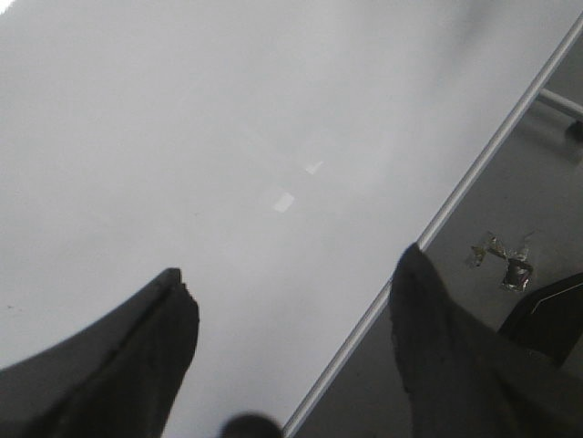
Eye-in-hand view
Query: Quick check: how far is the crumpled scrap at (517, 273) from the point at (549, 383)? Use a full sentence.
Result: The estimated distance from the point at (549, 383) to the crumpled scrap at (517, 273) is 1.12 m.
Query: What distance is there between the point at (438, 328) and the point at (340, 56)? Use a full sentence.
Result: From the point at (438, 328) to the point at (340, 56) it is 0.26 m.
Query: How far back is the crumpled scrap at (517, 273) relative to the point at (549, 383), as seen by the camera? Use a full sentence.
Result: In this image, the crumpled scrap at (517, 273) is behind the point at (549, 383) by roughly 0.99 m.
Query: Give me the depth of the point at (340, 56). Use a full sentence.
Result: The distance between the lens and the point at (340, 56) is 0.32 m.
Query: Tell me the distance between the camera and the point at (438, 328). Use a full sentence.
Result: Along the camera's viewing axis, the point at (438, 328) is 0.09 m out.
